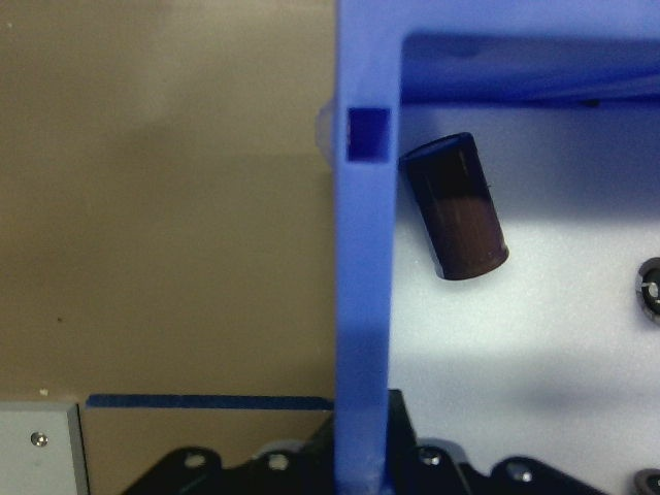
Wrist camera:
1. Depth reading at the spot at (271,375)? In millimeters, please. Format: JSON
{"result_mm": 304}
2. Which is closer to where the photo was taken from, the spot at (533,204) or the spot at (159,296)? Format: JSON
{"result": "spot at (533,204)"}
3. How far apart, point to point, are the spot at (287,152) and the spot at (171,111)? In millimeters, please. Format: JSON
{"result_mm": 68}
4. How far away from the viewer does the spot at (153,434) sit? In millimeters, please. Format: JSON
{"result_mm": 310}
